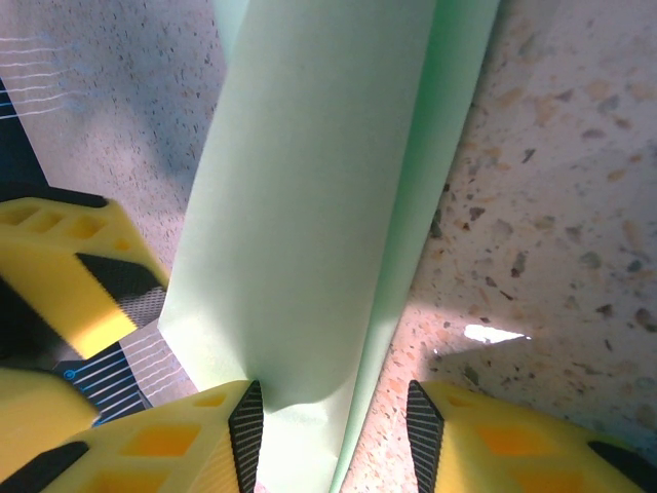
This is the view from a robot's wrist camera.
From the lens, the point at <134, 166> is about 21.3 centimetres away.
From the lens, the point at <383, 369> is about 10.5 centimetres away.
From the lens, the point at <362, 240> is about 7.8 centimetres away.
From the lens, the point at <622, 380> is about 5.9 centimetres away.
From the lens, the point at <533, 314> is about 6.6 centimetres away.
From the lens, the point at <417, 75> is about 6.2 centimetres away.
